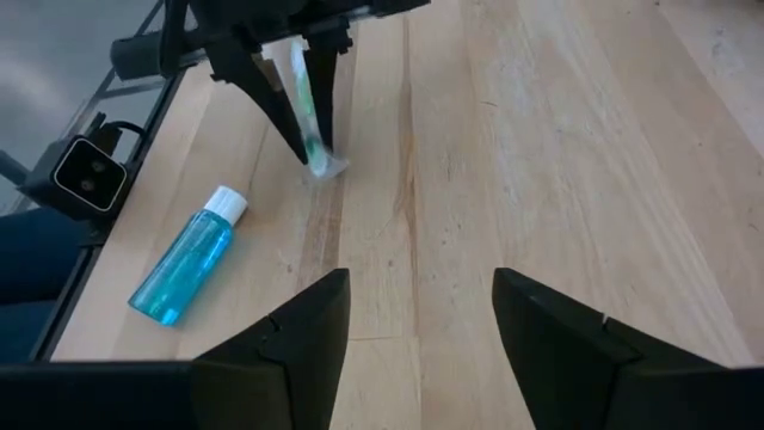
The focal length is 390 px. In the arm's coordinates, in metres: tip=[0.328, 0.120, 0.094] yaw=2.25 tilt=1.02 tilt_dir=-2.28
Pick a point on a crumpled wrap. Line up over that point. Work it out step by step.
Crumpled wrap: at (322, 161)
Where the gripper would land: (461, 370)
Error right in the picture ≈ -0.075 m
Error up in the picture ≈ 0.136 m
Picture right, in the arm's axes = (cos(yaw), sin(yaw)) = (cos(2.25), sin(2.25)) = (-0.628, 0.778)
Picture up, in the arm's axes = (-sin(yaw), cos(yaw)) = (-0.778, -0.628)
Move = error right * picture right + error up * picture up = -0.075 * (-0.628, 0.778) + 0.136 * (-0.778, -0.628) = (-0.059, -0.144) m
Goal = tip + move = (0.328, 0.120) + (-0.059, -0.144) = (0.269, -0.024) m
Length of the move = sqrt((-0.059)^2 + (-0.144)^2) = 0.156 m
Lined up to begin with (within 0.02 m)? 0.156 >= 0.02, so no
